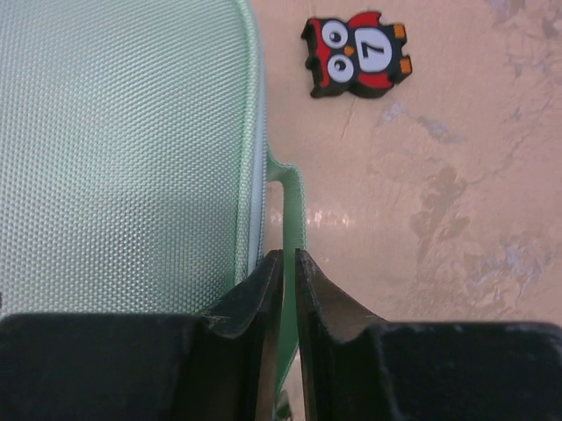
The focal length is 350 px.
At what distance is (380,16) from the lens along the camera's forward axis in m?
0.232

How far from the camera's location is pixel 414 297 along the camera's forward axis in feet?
0.798

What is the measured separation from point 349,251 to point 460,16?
203 millimetres

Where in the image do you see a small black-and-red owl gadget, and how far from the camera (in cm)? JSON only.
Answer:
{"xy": [356, 54], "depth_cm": 22.6}

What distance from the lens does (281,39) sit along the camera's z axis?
0.235 metres

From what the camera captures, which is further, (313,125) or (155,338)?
(313,125)

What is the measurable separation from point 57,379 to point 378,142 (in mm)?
240

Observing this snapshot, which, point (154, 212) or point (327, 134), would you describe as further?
point (327, 134)

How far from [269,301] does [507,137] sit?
10.21 inches

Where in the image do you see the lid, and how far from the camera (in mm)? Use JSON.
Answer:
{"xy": [123, 158], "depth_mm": 131}

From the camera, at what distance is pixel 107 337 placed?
0.033 metres

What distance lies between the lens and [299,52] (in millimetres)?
237

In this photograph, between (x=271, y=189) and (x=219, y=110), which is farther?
(x=271, y=189)

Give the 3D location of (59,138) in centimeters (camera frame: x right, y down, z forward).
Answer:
(-8.6, -2.9, 12.9)

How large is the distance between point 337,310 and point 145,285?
77 millimetres

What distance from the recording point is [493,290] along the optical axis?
0.257 metres

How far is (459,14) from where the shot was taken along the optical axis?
0.265 meters

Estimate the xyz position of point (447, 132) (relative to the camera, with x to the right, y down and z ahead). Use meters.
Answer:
(0.119, -0.062, 0.256)

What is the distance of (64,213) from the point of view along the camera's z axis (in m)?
0.124
